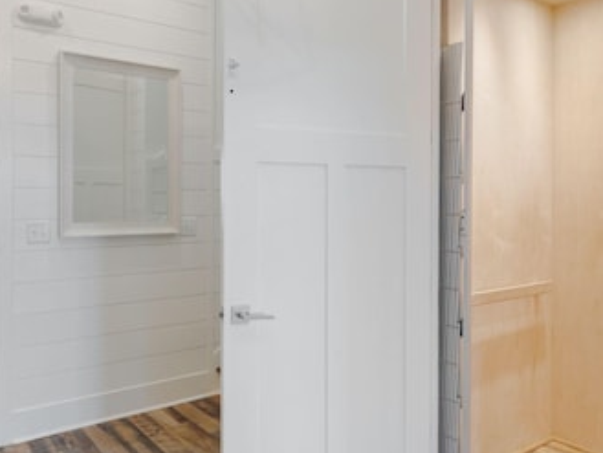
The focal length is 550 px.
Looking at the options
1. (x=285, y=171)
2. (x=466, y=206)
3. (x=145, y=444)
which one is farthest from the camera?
(x=145, y=444)

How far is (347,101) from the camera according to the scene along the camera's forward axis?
208 cm

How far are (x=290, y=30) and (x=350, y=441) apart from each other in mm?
1544

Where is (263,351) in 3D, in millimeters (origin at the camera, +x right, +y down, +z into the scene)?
(-142, 435, 1945)

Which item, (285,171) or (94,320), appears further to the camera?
(94,320)

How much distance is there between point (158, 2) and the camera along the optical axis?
10.7 ft

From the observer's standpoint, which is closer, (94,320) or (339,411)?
(339,411)

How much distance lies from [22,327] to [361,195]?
1.99 m

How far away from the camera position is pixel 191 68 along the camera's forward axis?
3.42 metres

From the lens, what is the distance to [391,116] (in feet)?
7.11

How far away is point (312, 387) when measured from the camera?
6.74ft

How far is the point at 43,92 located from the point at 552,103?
114 inches

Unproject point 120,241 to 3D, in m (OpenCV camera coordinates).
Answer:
(-1.09, 0.09, 3.21)

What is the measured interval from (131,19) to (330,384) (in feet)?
7.87

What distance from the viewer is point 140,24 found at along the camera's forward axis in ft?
10.5

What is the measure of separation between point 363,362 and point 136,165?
191 centimetres

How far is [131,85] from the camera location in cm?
322

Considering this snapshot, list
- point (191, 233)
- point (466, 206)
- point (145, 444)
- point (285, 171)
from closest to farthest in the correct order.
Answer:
point (285, 171) < point (466, 206) < point (145, 444) < point (191, 233)

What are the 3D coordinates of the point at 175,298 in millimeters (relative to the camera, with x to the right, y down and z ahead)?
(-815, 453, 3463)

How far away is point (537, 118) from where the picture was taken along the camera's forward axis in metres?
3.18

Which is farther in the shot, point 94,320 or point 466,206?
point 94,320

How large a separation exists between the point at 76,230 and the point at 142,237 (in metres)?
0.41

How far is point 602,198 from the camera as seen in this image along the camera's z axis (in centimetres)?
314
